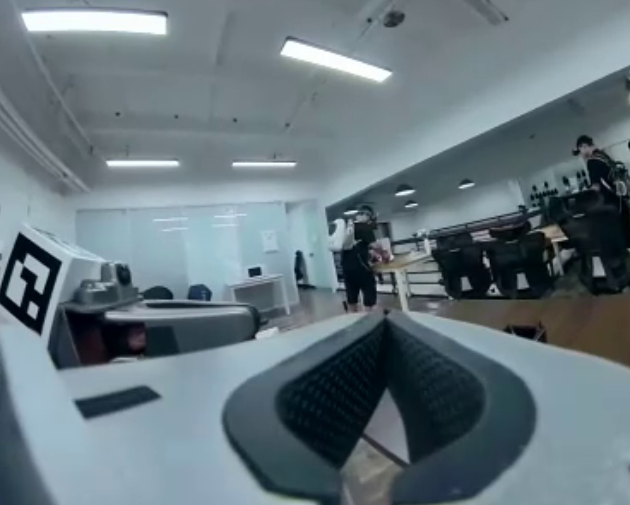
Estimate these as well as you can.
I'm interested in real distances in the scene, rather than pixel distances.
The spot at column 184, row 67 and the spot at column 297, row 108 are 6.9 ft apart.
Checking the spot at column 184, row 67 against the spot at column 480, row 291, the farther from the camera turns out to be the spot at column 184, row 67.
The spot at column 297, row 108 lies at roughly 14.3 ft from the camera.
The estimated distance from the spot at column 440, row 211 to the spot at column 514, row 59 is 13.5 ft.
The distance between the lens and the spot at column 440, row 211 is 18.5 ft.
